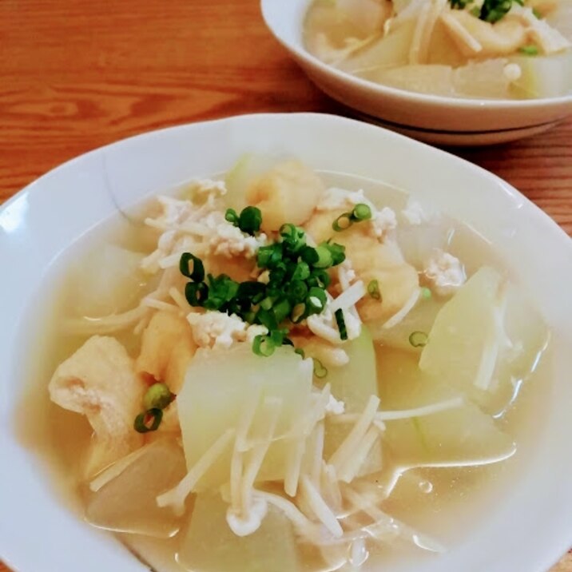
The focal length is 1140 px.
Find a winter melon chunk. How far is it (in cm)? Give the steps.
Pixel: (354, 394)
Endpoints: (359, 474), (362, 327)
Size in pixels = √((362 − 359)² + (474 − 327)²) = 147 px
Physical size ≈ 4.3 cm
Distance from the camera = focal length × physical size / size in pixels = 1140 × 4.3 / 147 = 33.3 cm
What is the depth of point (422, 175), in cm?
39.8
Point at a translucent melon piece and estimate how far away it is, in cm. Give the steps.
Pixel: (234, 396)
Endpoints: (184, 450), (296, 355)
Size in pixels = √((296 − 184)² + (450 − 355)²) = 147 px
Physical size ≈ 4.0 cm
Distance from the camera = focal length × physical size / size in pixels = 1140 × 4.0 / 147 = 31.0 cm
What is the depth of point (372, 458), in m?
0.328
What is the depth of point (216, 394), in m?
0.306
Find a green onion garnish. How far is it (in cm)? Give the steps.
Pixel: (278, 287)
Endpoints: (187, 299), (343, 260)
Size in pixels = √((343 − 187)² + (299 − 260)²) = 161 px
Physical size ≈ 4.8 cm
Distance from the camera = focal length × physical size / size in pixels = 1140 × 4.8 / 161 = 34.0 cm
